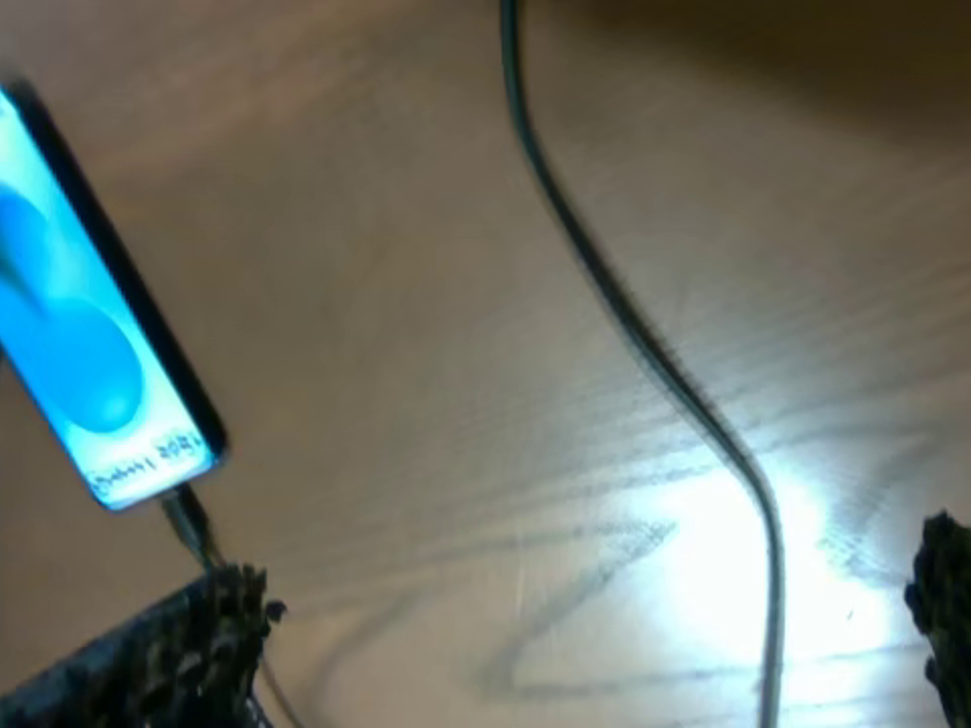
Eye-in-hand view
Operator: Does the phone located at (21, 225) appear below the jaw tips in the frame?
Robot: No.
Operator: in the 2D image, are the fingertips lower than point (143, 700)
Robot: No.
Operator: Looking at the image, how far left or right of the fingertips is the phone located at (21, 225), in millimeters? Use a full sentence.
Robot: Lining my fingers up with the phone located at (21, 225) takes a sideways move of 208 millimeters left.
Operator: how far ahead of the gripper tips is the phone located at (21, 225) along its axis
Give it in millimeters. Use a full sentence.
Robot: Along the gripper's pointing direction, the phone located at (21, 225) lies ahead of the fingertips by 175 millimeters.
